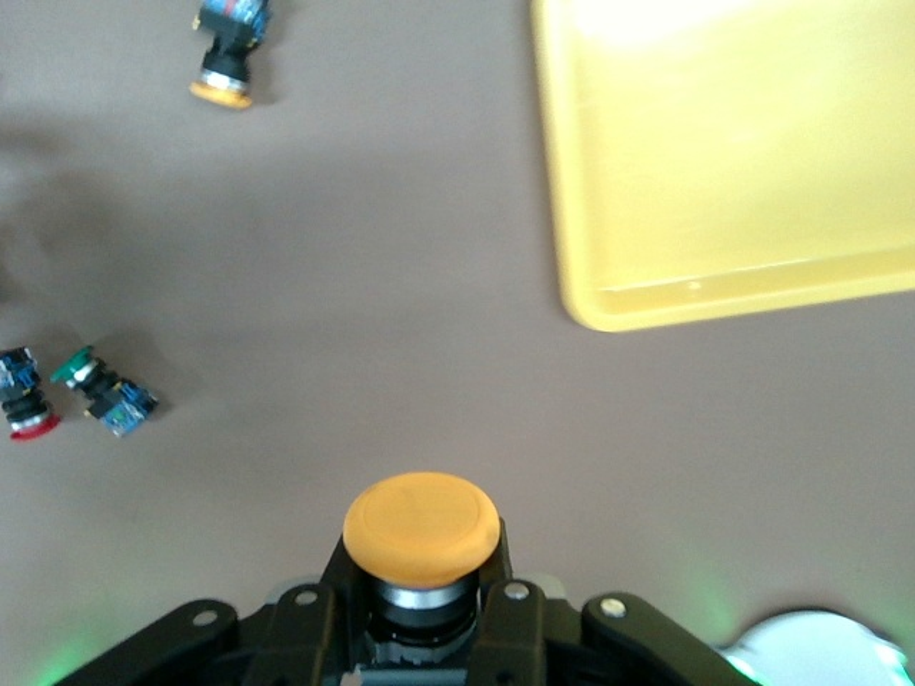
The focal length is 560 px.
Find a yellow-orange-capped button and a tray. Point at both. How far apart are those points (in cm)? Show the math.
Yellow-orange-capped button: pixel (421, 529), depth ~ 12.8 cm
Tray: pixel (732, 136), depth ~ 39.2 cm
Difference in the image plane ~ 28.0 cm
Depth difference = 39.2 - 12.8 = 26.4 cm
Total distance = sqrt(difference in the image plane**2 + depth difference**2) = sqrt(28.0**2 + 26.4**2) = 38.5 cm
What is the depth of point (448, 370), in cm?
48.1
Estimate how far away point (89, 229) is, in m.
0.43
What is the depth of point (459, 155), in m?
0.40
